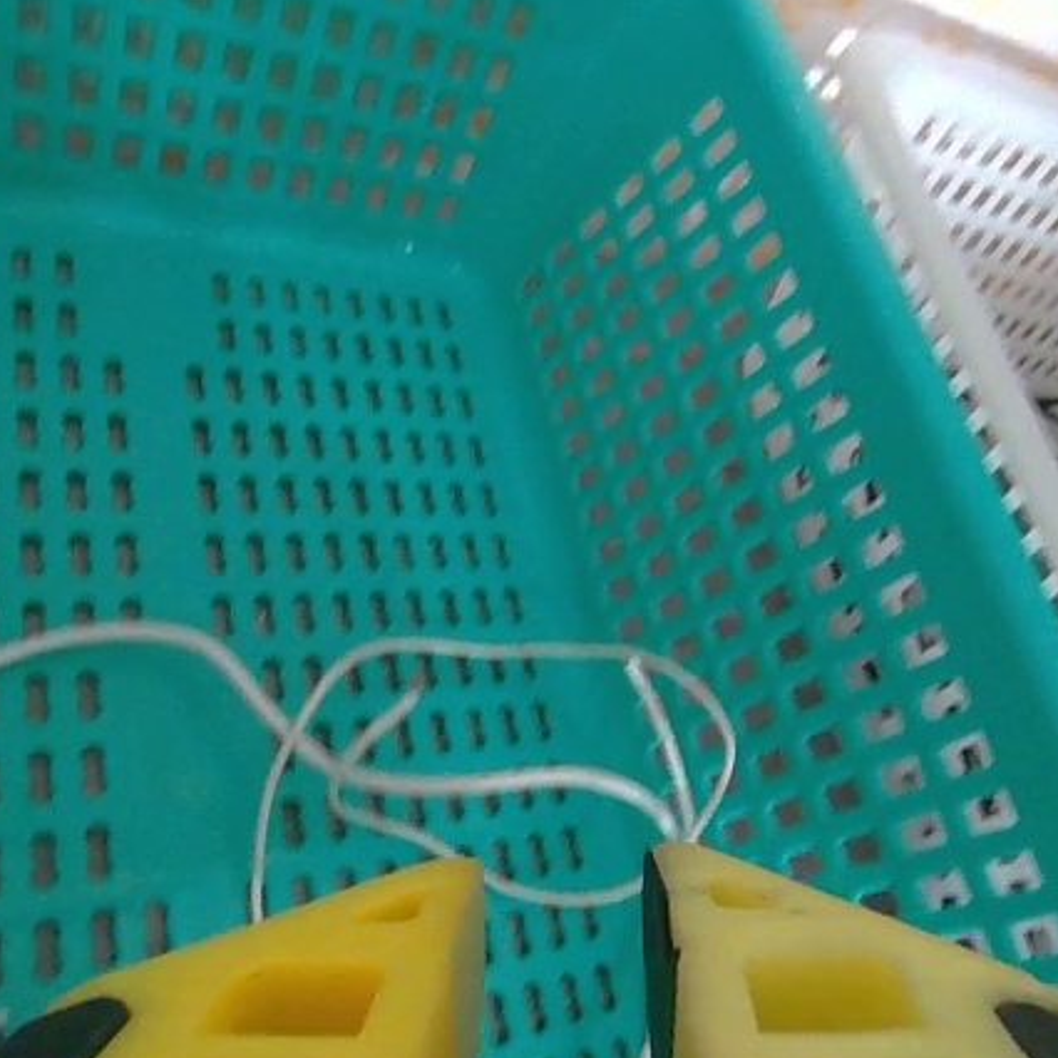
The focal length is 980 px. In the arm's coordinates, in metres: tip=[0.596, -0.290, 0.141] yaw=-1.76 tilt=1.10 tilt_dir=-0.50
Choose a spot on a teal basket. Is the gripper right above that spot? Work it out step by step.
Teal basket: pixel (306, 299)
Going straight down, the gripper lands at: (255, 1021)
Error right in the picture ≈ -0.015 m, ignoring height (the point only appears right of the landing spot because of the viewpoint)
Error up in the picture ≈ 0.171 m
Picture right, in the arm's axes = (cos(yaw), sin(yaw)) = (cos(-1.76), sin(-1.76)) = (-0.188, -0.982)
Picture up, in the arm's axes = (-sin(yaw), cos(yaw)) = (0.982, -0.188)
Move = error right × picture right + error up × picture up = -0.015 × (-0.188, -0.982) + 0.171 × (0.982, -0.188) = (0.171, -0.017) m
Goal = tip + move = (0.596, -0.290) + (0.171, -0.017) = (0.767, -0.307) m
Distance to move = √(0.171² + (-0.017)²) = 0.172 m
Lined up (within 0.02 m)? 0.172 ≥ 0.02, so no
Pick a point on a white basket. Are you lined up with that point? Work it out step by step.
White basket: pixel (1007, 187)
Going straight down, the gripper lands at: (255, 1021)
Error right in the picture ≈ 0.181 m
Error up in the picture ≈ 0.244 m
Picture right, in the arm's axes = (cos(yaw), sin(yaw)) = (cos(-1.76), sin(-1.76)) = (-0.188, -0.982)
Picture up, in the arm's axes = (-sin(yaw), cos(yaw)) = (0.982, -0.188)
Move = error right × picture right + error up × picture up = 0.181 × (-0.188, -0.982) + 0.244 × (0.982, -0.188) = (0.206, -0.224) m
Goal = tip + move = (0.596, -0.290) + (0.206, -0.224) = (0.802, -0.514) m
Distance to move = √(0.206² + (-0.224)²) = 0.304 m
Lined up (within 0.02 m)? 0.304 ≥ 0.02, so no
